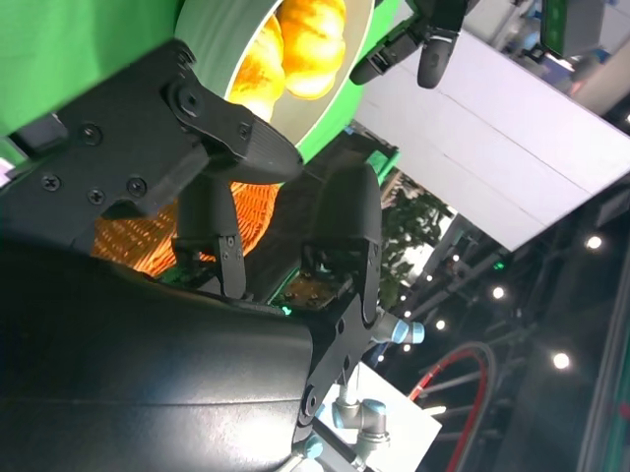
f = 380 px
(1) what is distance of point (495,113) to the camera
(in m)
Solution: The camera is separated from point (495,113) by 2.28 m.
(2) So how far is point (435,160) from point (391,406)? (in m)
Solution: Point (435,160) and point (391,406) are 1.69 m apart.
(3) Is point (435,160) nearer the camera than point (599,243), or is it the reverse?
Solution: Depth-wise, of point (435,160) and point (599,243), the nearer is point (435,160).
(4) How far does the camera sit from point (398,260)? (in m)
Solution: The distance from the camera to point (398,260) comes out to 4.73 m.
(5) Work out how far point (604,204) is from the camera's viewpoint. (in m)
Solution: From where the picture was taken, point (604,204) is about 4.36 m away.
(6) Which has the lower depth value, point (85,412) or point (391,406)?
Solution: Of point (85,412) and point (391,406), nearest the camera position is point (85,412).
